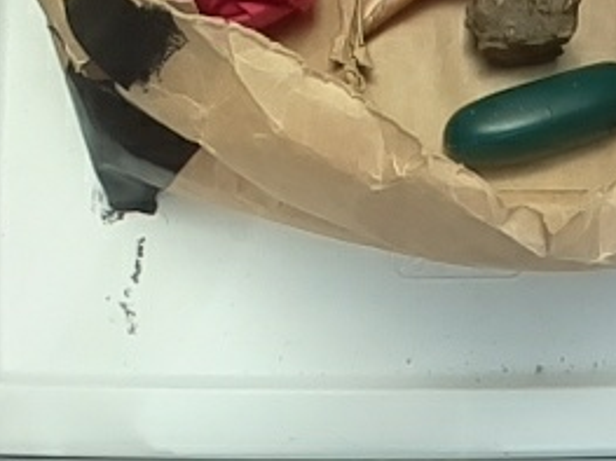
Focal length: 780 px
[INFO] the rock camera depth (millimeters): 262
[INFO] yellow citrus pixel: yellow citrus not visible
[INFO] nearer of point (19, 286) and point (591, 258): point (591, 258)
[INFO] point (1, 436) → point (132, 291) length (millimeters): 74
